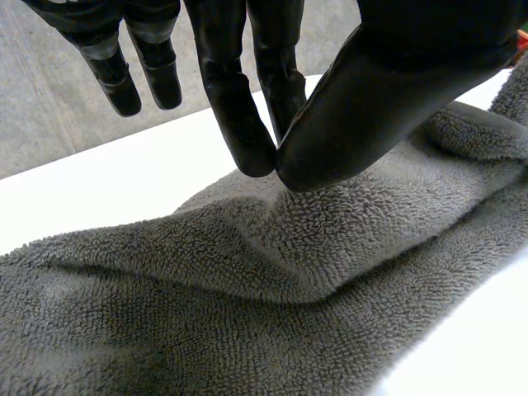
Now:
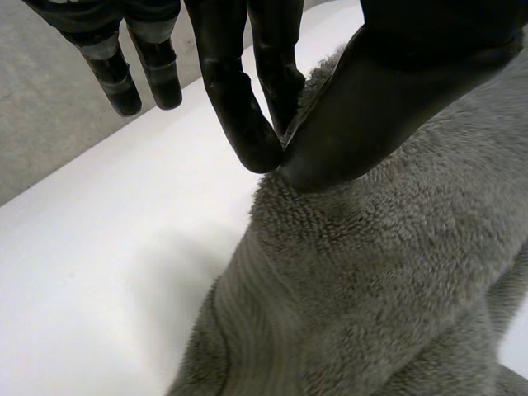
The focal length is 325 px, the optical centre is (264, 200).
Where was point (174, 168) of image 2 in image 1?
[74, 221]
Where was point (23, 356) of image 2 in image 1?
out of view
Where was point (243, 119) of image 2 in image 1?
moved
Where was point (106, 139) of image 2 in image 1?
[37, 167]
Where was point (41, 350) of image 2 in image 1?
out of view
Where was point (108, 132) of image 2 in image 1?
[43, 161]
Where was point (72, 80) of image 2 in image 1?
[9, 96]
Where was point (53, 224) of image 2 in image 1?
out of view
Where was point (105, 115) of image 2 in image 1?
[43, 142]
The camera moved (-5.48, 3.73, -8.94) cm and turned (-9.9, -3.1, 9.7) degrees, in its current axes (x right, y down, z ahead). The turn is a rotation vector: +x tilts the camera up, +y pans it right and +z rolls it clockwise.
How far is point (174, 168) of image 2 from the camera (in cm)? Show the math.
Same point in image 1: (74, 221)
Lens distortion: small
Corrected for the turn = (74, 221) rotated by (9.9, 3.1, -9.7) degrees = (99, 194)
Parallax in x = 99 - 174 = -75 px
Pixels from centre = 99 - 264 = -165 px
Depth = (focal length · move right - pixels from centre · move ahead) / parallax = (325 · (-5.48) - (-165) · (-8.94)) / (-75) = (-1781 - 1475.1) / (-75) = -3256.1 / (-75) = 43.4 cm
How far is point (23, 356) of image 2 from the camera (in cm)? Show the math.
Same point in image 1: out of view, so can't triangulate
Depth by eye ≈ 26.3 cm
